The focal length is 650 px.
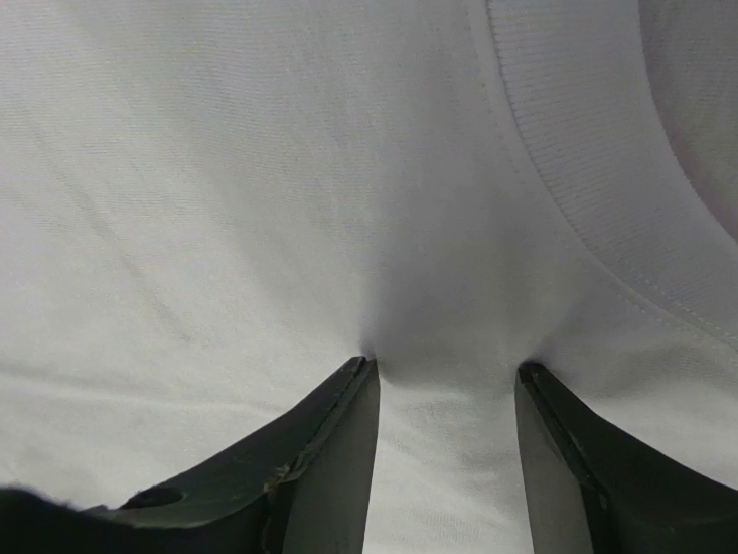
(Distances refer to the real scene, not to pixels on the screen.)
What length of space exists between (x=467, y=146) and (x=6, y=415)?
0.245 m

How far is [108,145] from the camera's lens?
135 mm

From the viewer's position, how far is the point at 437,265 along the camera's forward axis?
0.129 m

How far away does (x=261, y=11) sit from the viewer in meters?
0.101

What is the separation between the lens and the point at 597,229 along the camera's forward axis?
109 millimetres

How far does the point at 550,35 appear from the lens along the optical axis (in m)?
0.088

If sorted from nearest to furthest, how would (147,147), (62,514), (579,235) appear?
(62,514) → (579,235) → (147,147)

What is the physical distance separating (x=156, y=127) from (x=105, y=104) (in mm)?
10

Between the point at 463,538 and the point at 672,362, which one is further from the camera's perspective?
the point at 463,538

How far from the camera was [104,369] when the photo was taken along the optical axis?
21.4 centimetres

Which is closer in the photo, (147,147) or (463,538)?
(147,147)

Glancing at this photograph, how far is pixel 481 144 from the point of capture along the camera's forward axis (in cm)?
10.5

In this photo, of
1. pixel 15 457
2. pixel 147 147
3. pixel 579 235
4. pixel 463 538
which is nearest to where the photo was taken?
pixel 579 235

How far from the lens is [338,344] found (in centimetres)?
16.2

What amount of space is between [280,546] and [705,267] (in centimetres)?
8.4

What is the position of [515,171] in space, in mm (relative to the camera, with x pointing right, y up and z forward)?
(25, 17, 106)

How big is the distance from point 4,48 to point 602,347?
12.7 cm

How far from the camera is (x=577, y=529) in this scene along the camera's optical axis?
0.070 meters

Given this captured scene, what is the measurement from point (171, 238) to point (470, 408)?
0.083 meters

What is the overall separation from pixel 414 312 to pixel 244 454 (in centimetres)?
6.0

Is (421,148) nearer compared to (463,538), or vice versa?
(421,148)

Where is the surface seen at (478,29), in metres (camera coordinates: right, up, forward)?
(0.016, 0.035, 0.091)

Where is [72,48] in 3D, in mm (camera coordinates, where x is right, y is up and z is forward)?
(-51, 39, 119)
